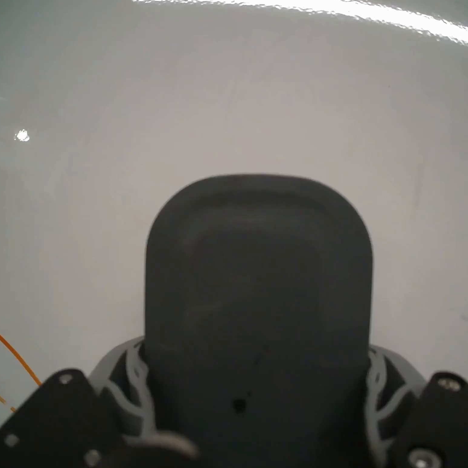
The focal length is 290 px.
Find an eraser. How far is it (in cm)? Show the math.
Position in the image: (258, 288)
Edge pixels: (146, 358), (369, 367)
Size in pixels = √((369 − 146)² + (367 − 358)²) = 223 px
True size ≈ 7.5 cm
Depth = focal length × true size / size in pixels = 290 × 7.5 / 223 = 9.8 cm
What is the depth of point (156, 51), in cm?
20.2
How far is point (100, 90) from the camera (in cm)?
20.4
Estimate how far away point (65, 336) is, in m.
0.215
